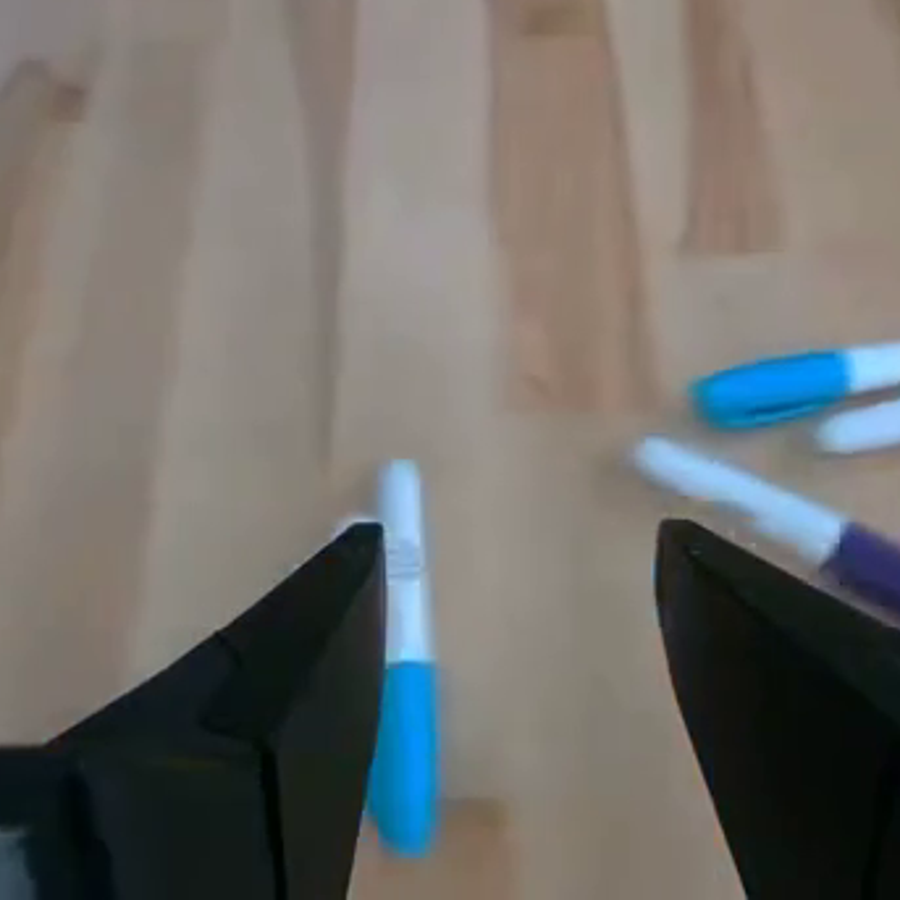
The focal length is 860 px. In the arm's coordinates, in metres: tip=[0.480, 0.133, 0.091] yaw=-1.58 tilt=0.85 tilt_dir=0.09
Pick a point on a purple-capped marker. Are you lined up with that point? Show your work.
Purple-capped marker: at (867, 562)
Spot straight below the gripper: (547, 703)
Offset right in the image ≈ 0.074 m
Offset up in the image ≈ 0.029 m
Image right, in the arm's axes = (cos(yaw), sin(yaw)) = (cos(-1.58), sin(-1.58)) = (-0.009, -1.000)
Image up, in the arm's axes = (-sin(yaw), cos(yaw)) = (1.000, -0.009)
Move = offset right · image right + offset up · image up = 0.074 · (-0.009, -1.000) + 0.029 · (1.000, -0.009) = (0.028, -0.074) m
Target = tip + move = (0.480, 0.133) + (0.028, -0.074) = (0.508, 0.059) m
Length of the move = √(0.028² + (-0.074)²) = 0.079 m
Lined up (within 0.02 m)? 0.079 ≥ 0.02, so no
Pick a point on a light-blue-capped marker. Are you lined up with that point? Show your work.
Light-blue-capped marker: at (405, 746)
Spot straight below the gripper: (547, 703)
Offset right in the image ≈ -0.031 m
Offset up in the image ≈ -0.010 m
Image right, in the arm's axes = (cos(yaw), sin(yaw)) = (cos(-1.58), sin(-1.58)) = (-0.009, -1.000)
Image up, in the arm's axes = (-sin(yaw), cos(yaw)) = (1.000, -0.009)
Move = offset right · image right + offset up · image up = -0.031 · (-0.009, -1.000) + (-0.010) · (1.000, -0.009) = (-0.010, 0.031) m
Target = tip + move = (0.480, 0.133) + (-0.010, 0.031) = (0.470, 0.164) m
Length of the move = √((-0.010)² + 0.031²) = 0.033 m
Lined up (within 0.02 m)? 0.033 ≥ 0.02, so no
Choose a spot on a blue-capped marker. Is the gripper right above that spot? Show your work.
Blue-capped marker: at (762, 392)
Spot straight below the gripper: (547, 703)
Offset right in the image ≈ 0.056 m
Offset up in the image ≈ 0.073 m
Image right, in the arm's axes = (cos(yaw), sin(yaw)) = (cos(-1.58), sin(-1.58)) = (-0.009, -1.000)
Image up, in the arm's axes = (-sin(yaw), cos(yaw)) = (1.000, -0.009)
Move = offset right · image right + offset up · image up = 0.056 · (-0.009, -1.000) + 0.073 · (1.000, -0.009) = (0.072, -0.057) m
Target = tip + move = (0.480, 0.133) + (0.072, -0.057) = (0.552, 0.076) m
Length of the move = √(0.072² + (-0.057)²) = 0.092 m
Lined up (within 0.02 m)? 0.092 ≥ 0.02, so no
